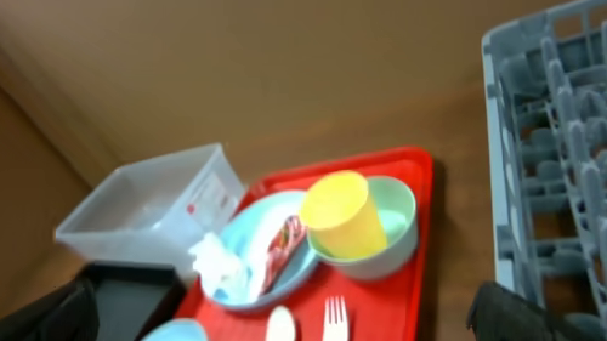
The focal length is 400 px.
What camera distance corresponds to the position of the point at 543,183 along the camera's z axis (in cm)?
38.1

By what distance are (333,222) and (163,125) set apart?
653 millimetres

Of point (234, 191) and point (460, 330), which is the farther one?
point (234, 191)

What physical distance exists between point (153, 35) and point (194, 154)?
0.907 feet

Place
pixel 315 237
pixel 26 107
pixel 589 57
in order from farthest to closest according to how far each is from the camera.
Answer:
pixel 26 107, pixel 589 57, pixel 315 237

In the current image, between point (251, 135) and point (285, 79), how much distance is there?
0.553 ft

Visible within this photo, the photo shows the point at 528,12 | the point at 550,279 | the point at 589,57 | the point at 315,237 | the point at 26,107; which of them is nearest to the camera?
the point at 550,279

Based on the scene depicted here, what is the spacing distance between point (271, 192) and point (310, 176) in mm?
71

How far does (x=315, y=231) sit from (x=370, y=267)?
6.2 centimetres

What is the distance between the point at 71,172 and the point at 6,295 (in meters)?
0.316

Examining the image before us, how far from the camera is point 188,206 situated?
533 millimetres

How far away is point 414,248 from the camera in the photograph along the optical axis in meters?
0.393

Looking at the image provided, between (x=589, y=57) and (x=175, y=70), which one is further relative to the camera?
(x=175, y=70)

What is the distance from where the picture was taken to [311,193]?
1.378 ft

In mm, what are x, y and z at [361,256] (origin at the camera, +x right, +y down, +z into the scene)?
(55, 83, 386)

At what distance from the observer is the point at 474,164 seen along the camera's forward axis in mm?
470

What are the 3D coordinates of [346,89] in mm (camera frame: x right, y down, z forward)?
(74, -141, 680)

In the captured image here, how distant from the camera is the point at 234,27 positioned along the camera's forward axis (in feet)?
2.196

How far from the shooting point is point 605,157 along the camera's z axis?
355 mm

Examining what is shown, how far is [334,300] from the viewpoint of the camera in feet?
1.329

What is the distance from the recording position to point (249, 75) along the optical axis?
2.388 ft

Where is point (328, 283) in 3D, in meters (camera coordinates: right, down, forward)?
(0.026, 0.121, 0.431)

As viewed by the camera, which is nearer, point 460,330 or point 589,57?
point 460,330
